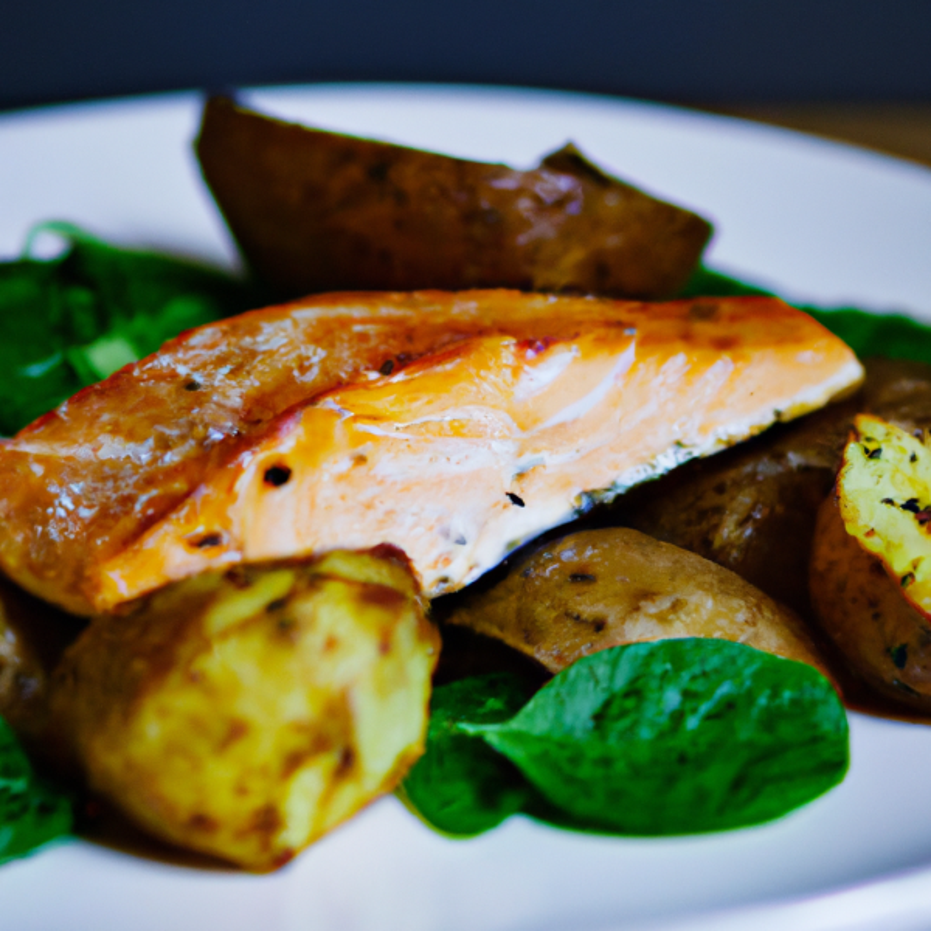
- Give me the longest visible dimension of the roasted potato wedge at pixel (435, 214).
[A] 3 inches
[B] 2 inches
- A
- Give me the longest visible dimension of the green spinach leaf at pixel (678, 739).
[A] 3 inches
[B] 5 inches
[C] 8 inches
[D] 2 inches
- D
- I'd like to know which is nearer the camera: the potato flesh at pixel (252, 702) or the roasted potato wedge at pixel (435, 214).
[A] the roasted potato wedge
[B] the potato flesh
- B
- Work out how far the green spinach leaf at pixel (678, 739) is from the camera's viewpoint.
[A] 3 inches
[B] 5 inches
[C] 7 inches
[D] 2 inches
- C
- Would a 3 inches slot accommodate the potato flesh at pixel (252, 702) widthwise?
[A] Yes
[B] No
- A
